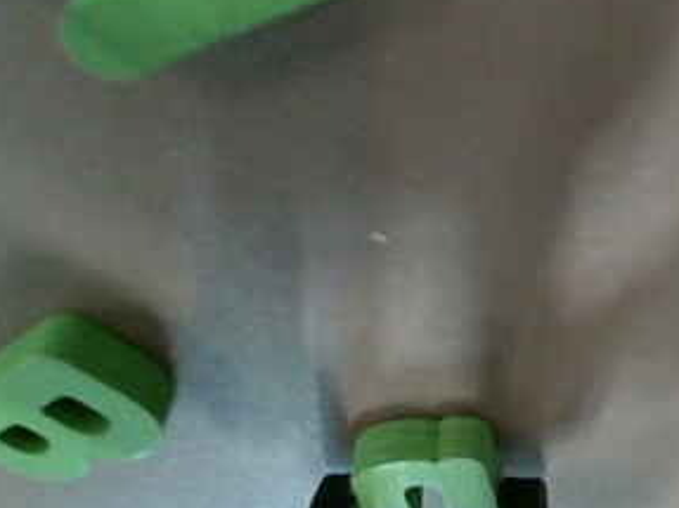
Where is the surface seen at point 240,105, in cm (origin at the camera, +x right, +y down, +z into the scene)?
(-1.1, -1.7, 10.5)

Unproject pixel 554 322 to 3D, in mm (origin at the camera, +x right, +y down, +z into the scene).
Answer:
(30, 10, 125)

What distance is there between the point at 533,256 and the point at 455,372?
0.03m

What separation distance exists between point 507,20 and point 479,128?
0.047ft

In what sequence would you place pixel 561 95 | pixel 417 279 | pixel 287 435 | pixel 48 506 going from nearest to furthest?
pixel 561 95, pixel 417 279, pixel 287 435, pixel 48 506

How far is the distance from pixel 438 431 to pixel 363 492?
0.02 m

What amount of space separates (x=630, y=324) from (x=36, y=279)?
8.1 cm

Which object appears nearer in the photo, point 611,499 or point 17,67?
point 17,67

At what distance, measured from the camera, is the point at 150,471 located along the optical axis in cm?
16.3

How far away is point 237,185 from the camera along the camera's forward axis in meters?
0.11

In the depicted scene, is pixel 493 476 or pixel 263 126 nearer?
pixel 263 126

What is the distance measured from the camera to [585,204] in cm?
10.9

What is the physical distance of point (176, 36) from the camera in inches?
3.52

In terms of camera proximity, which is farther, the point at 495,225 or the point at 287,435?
the point at 287,435

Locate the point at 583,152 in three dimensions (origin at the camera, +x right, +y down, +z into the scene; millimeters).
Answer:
(28, -12, 104)

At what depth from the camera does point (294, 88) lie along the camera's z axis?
0.10 meters

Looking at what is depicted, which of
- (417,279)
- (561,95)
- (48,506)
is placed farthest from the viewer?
(48,506)

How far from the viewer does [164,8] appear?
0.09 m

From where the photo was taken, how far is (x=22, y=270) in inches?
5.07

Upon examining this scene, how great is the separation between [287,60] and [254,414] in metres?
0.07

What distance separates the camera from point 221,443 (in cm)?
15.5

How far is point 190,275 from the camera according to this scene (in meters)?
0.13

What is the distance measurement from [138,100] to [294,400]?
0.06m
